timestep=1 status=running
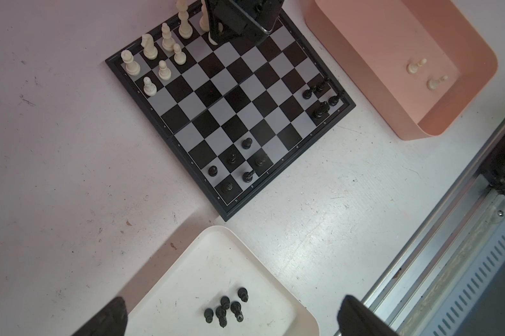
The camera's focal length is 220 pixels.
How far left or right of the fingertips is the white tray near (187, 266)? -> left: 5.4 centimetres
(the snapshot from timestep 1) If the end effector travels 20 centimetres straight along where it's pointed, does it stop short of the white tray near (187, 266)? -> no
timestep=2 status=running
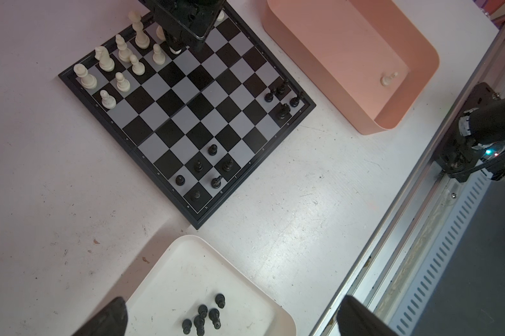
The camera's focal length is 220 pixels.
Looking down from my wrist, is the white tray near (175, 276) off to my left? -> yes
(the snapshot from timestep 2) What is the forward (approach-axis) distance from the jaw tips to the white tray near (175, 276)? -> 14.2 centimetres
